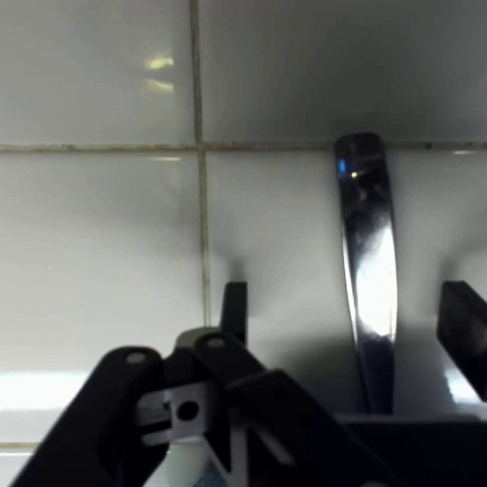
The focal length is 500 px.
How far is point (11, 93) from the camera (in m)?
0.150
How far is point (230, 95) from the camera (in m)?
0.150
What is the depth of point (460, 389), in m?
0.180
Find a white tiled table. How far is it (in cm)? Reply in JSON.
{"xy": [55, 270], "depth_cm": 16.7}
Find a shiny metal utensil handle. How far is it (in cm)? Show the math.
Position in the image: (370, 223)
Endpoints: (345, 275), (395, 271)
Size in the image = √((395 - 345)² + (275 - 271)²) = 50 px
Physical size ≈ 1.6 cm
Depth = focal length × physical size / size in the image = 500 × 1.6 / 50 = 16.0 cm
